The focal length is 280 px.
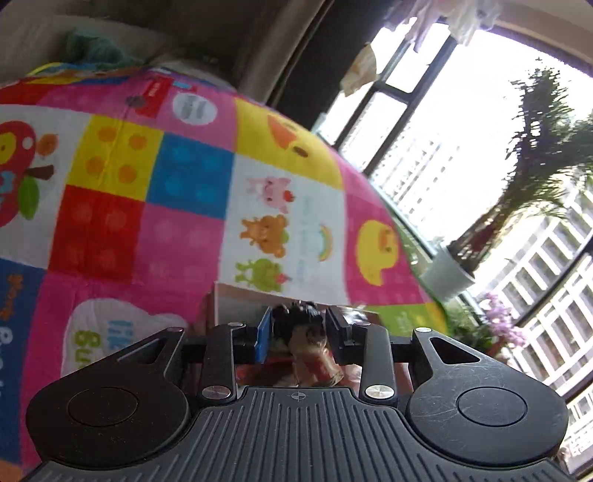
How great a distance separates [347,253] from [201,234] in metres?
0.232

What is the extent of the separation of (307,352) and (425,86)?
2.754m

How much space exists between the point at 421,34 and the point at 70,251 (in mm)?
2643

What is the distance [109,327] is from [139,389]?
195 millimetres

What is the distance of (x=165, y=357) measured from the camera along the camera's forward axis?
0.239ft

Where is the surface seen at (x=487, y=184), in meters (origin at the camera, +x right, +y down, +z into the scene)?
(1.470, -0.481, 1.760)

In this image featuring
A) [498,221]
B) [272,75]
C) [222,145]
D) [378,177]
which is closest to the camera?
[222,145]

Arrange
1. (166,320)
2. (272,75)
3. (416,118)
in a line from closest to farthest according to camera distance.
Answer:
(166,320) → (272,75) → (416,118)

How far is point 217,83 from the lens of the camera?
1.916 feet

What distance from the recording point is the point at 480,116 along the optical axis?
174.7cm

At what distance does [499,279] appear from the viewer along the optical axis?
1.728 meters

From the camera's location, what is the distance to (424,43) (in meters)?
1.784

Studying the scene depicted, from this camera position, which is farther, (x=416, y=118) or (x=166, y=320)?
(x=416, y=118)

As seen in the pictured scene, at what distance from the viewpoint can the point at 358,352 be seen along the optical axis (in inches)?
3.85

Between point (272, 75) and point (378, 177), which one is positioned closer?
point (272, 75)

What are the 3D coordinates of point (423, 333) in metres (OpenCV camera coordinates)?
(0.045, 0.031, 0.090)

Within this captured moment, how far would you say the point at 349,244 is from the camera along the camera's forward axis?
44.3 centimetres

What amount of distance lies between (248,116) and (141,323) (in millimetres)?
336

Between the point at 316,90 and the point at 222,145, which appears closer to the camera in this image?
the point at 222,145

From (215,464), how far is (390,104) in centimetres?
298.8

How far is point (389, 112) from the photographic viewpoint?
2459 millimetres

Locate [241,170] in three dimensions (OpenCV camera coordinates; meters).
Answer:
(-0.074, -0.100, 0.350)

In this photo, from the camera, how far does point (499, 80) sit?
152.6 cm
